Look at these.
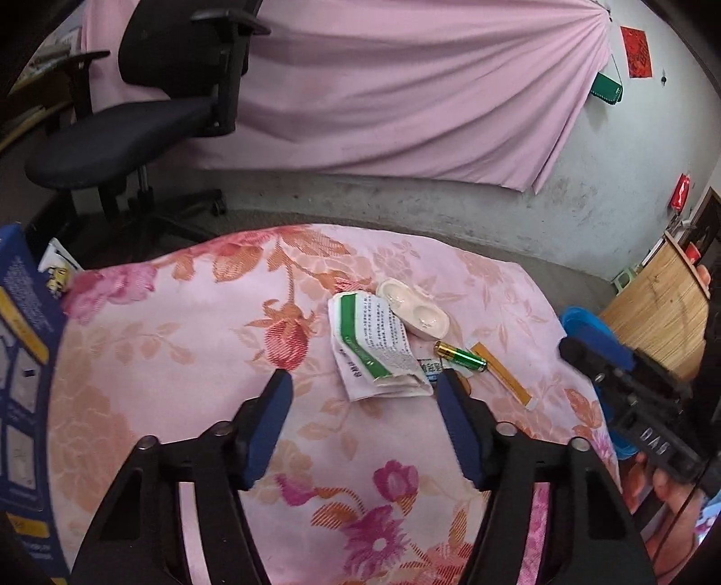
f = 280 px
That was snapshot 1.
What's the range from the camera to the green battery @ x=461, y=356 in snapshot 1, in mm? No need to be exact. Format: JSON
{"answer_mm": 183}
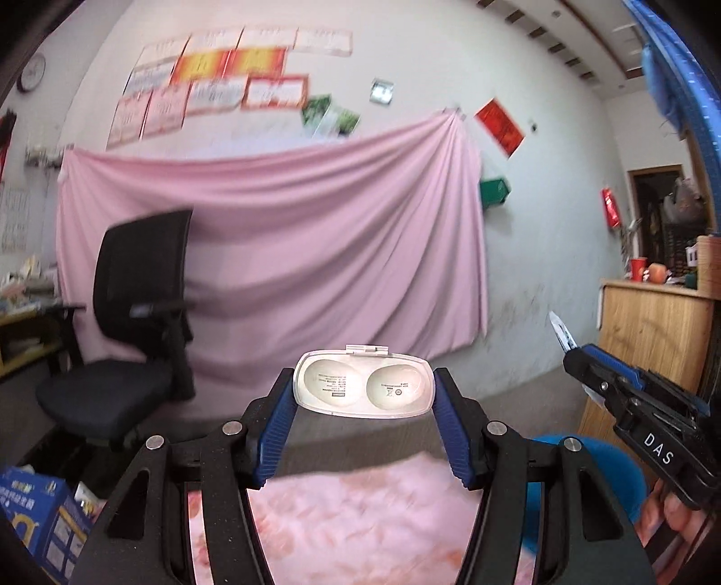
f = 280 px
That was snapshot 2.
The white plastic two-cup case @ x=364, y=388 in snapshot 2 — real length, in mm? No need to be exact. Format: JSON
{"answer_mm": 56}
